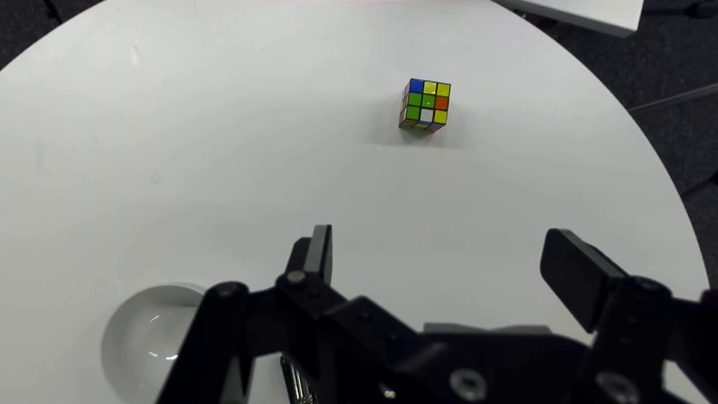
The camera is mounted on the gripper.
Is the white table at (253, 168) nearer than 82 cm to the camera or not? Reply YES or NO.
YES
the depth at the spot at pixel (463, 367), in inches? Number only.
3
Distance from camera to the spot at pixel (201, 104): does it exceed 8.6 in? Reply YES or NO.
YES
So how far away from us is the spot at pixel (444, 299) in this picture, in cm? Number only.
54
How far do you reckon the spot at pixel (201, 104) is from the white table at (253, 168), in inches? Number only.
4
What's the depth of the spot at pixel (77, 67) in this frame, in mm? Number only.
517
